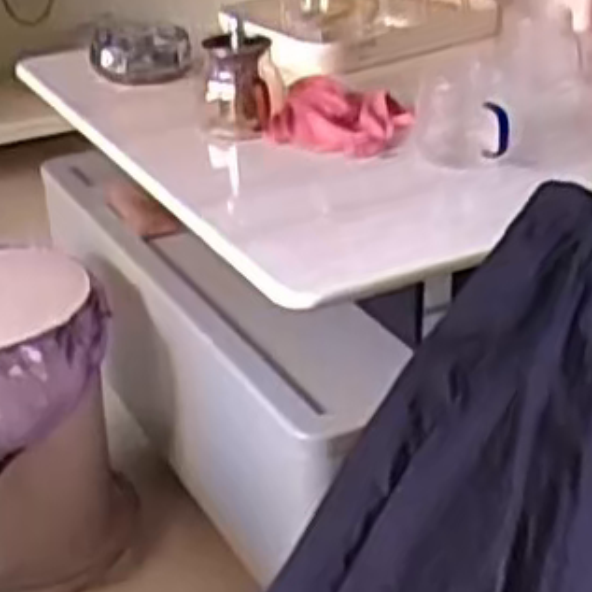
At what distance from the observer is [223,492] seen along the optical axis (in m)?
1.322

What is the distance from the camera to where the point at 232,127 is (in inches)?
52.40

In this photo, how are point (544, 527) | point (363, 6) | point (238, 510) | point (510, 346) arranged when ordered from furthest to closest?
point (363, 6) > point (238, 510) > point (510, 346) > point (544, 527)

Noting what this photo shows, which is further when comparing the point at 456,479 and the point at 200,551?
the point at 200,551

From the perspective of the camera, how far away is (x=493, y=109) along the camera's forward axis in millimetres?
1170

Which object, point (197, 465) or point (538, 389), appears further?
point (197, 465)

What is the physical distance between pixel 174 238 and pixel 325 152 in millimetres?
233

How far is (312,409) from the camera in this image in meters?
1.067

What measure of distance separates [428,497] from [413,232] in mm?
545

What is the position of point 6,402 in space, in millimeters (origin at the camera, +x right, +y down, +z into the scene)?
(-291, 107, 1199)

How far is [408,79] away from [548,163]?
0.311 metres

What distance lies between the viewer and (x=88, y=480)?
1.358m

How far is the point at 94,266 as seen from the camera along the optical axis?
54.81 inches

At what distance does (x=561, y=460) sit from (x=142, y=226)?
989 millimetres

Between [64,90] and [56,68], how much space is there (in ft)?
0.097

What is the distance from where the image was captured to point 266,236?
3.564ft

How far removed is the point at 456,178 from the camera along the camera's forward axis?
1.191 m

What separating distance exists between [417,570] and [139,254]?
33.96 inches

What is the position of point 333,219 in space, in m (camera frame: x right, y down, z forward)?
(0.035, -0.072, 1.115)

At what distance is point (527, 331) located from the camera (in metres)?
0.603

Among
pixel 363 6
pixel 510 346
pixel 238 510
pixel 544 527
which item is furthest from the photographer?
pixel 363 6

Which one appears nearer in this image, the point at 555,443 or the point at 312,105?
the point at 555,443

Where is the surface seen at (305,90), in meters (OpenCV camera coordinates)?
(0.011, -0.235, 1.347)
